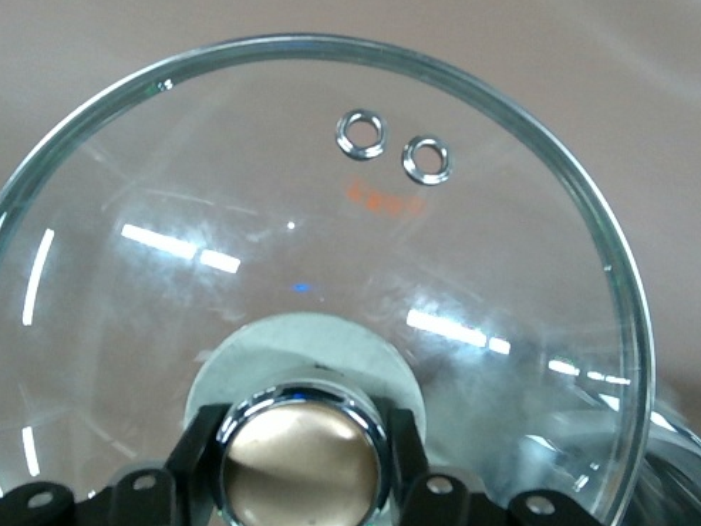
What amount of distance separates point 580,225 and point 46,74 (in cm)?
41.0

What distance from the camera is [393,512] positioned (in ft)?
0.483

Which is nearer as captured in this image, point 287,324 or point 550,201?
point 287,324

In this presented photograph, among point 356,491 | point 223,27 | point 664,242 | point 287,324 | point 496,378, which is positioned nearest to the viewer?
point 356,491

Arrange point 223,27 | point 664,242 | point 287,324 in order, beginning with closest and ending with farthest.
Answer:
point 287,324, point 223,27, point 664,242

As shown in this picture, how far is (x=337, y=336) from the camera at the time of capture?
0.166 metres

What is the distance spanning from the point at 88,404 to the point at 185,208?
0.275 ft

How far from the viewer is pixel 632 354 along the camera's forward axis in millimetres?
204

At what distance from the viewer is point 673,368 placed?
18.28 inches

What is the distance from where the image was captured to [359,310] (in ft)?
0.733

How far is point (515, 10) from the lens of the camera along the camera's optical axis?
42.5 centimetres

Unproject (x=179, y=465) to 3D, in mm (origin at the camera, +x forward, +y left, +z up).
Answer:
(125, 39, -46)

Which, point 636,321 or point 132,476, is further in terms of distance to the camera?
point 636,321

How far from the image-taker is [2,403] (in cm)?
19.3

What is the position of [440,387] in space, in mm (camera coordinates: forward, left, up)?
(222, -36, -50)

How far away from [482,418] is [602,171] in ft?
0.978

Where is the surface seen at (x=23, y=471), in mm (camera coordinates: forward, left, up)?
(193, 116, -74)

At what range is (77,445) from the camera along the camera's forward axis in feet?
0.673

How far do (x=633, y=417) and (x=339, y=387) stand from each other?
4.77 inches

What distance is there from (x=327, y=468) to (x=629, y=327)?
13.1cm

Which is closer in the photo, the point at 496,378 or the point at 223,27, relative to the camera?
the point at 496,378

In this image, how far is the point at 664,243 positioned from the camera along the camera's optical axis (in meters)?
0.451
